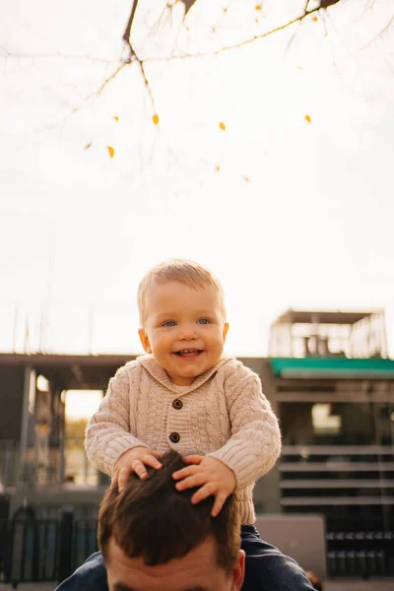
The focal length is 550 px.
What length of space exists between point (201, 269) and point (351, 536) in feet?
44.4

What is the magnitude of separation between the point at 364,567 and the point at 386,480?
12.5ft

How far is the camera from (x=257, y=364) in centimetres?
1500

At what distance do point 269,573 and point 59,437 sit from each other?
48.1ft

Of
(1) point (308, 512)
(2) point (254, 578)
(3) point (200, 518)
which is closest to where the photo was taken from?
(3) point (200, 518)

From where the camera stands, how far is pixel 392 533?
13.8m

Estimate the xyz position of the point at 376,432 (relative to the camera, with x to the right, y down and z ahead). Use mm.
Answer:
(5045, 3856, 15461)

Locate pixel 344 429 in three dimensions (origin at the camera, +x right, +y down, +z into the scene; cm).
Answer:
(413, 377, 1545)

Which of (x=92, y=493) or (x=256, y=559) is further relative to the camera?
(x=92, y=493)

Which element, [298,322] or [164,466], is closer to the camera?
[164,466]

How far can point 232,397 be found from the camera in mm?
1969

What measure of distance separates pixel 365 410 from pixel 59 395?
31.4 feet

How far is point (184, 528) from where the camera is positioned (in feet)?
4.16

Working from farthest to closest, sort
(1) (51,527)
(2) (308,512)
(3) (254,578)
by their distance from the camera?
1. (2) (308,512)
2. (1) (51,527)
3. (3) (254,578)

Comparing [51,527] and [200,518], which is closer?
[200,518]

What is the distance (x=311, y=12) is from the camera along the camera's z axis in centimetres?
489

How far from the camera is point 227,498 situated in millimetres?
1462

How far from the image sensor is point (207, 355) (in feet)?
6.49

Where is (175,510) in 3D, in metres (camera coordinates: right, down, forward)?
(-0.05, 0.50, 1.28)

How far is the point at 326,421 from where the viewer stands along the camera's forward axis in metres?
15.4

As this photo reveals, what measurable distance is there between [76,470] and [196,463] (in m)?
19.3

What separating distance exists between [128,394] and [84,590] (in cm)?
65

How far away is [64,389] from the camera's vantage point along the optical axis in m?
18.4
